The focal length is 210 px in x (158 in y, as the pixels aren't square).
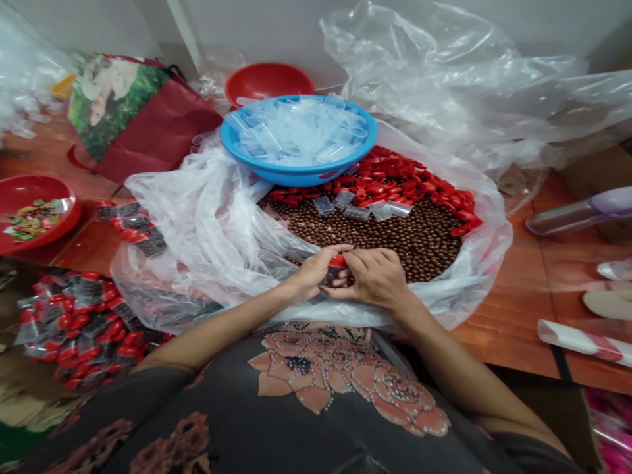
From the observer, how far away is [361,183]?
0.49 m

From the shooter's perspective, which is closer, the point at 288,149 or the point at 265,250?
the point at 265,250

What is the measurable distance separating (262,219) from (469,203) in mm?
440

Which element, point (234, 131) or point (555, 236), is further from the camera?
point (555, 236)

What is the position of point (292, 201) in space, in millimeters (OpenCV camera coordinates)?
(-58, -110, 478)

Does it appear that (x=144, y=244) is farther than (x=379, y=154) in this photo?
No

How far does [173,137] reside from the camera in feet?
1.34

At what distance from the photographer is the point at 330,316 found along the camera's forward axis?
32.0 centimetres

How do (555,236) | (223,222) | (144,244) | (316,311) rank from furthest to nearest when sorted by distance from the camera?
1. (555,236)
2. (144,244)
3. (223,222)
4. (316,311)

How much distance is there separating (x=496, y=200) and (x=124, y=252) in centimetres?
72.4

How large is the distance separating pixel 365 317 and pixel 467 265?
24.0 centimetres

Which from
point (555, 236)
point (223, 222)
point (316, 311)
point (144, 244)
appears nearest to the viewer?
point (316, 311)

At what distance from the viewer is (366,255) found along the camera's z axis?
1.017ft

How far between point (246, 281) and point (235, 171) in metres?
0.29

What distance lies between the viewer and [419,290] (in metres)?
0.38

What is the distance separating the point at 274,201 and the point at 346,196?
0.17 metres

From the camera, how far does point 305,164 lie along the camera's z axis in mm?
438

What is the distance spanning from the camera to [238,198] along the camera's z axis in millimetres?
375

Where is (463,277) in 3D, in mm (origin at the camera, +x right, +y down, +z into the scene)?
(256, 95, 396)

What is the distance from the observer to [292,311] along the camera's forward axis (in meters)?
0.33

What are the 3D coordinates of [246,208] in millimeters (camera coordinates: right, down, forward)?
(-130, -70, 371)

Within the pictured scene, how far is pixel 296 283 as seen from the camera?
0.925ft

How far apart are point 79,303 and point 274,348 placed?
19.32 inches
